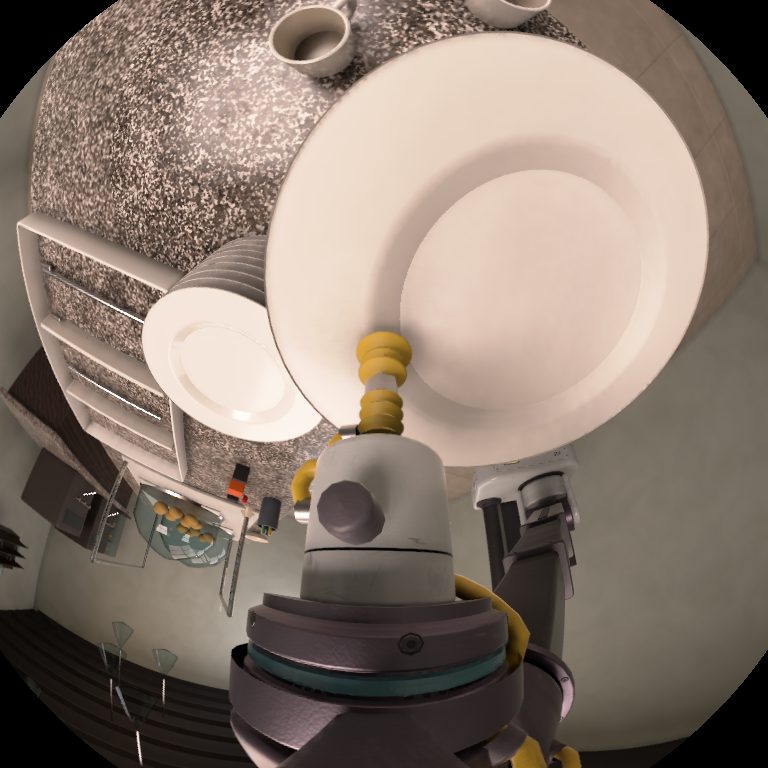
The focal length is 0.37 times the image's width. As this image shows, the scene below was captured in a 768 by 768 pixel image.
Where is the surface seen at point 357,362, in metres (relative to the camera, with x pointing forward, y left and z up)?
(0.132, 0.013, 0.010)

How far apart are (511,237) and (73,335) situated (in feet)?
2.986

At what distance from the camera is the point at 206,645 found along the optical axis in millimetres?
2041

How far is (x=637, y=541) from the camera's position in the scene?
127.5 centimetres

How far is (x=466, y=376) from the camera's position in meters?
0.156

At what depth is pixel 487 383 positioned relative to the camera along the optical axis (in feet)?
0.529

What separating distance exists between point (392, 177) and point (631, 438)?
2.688m

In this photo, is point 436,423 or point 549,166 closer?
point 549,166

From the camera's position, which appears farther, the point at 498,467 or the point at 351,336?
the point at 498,467

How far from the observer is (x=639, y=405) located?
1.712 metres

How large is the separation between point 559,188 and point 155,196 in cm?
50.6

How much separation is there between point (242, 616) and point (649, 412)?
5.282 metres

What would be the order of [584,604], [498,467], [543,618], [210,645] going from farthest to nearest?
[210,645]
[584,604]
[498,467]
[543,618]

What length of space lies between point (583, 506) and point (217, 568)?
4.511m

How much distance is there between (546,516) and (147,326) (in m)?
0.724

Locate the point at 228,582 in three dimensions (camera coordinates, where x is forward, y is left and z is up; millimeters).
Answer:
(2861, 2205, -2815)

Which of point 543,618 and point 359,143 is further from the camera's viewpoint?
point 543,618

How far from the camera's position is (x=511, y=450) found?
0.198 metres

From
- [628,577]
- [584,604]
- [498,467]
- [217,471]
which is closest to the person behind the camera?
[498,467]

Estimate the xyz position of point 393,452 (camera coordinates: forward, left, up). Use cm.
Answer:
(6.8, -0.2, -1.7)

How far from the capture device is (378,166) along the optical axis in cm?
7.2

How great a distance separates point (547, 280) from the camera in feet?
0.369

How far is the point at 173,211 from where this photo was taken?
287 mm
